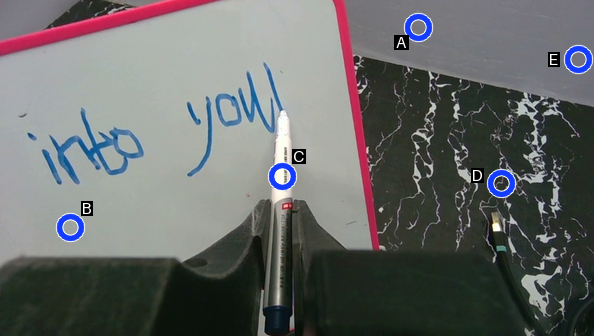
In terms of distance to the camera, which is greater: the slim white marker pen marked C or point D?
The farther one is point D.
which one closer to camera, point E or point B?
I'd say point B.
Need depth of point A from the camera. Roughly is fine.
440 millimetres, roughly.
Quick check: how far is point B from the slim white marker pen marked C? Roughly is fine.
Best guess: 143 millimetres.
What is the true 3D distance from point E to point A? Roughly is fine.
Close to 206 millimetres.
